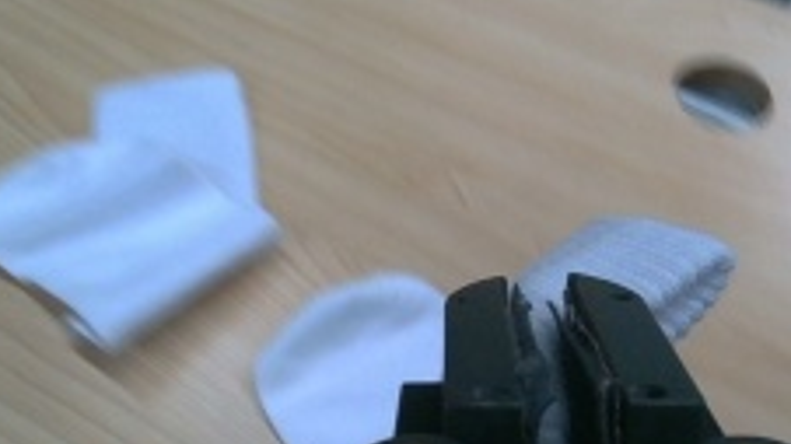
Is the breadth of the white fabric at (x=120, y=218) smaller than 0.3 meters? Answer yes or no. yes
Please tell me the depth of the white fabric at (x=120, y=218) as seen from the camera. around 0.323 meters
